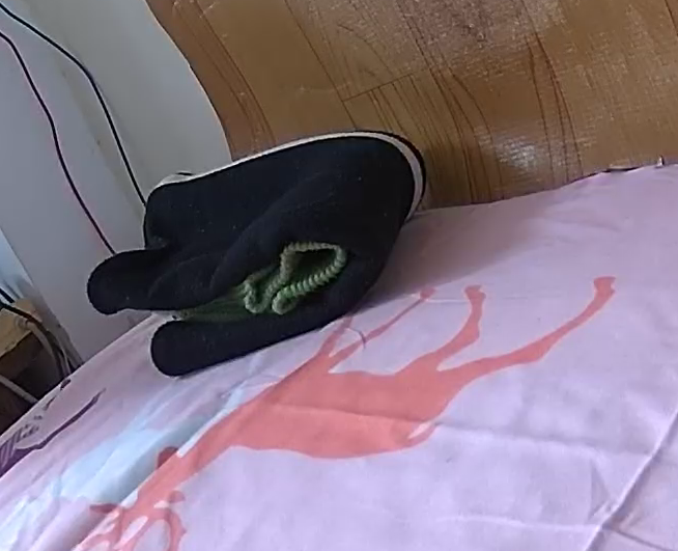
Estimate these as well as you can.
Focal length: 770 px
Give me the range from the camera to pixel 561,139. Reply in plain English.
Looking through the camera, pixel 561,139 is about 41.2 cm away.
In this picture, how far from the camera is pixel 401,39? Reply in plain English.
The camera depth at pixel 401,39 is 41.8 cm.
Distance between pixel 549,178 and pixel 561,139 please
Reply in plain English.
The distance from pixel 549,178 to pixel 561,139 is 2.6 cm.
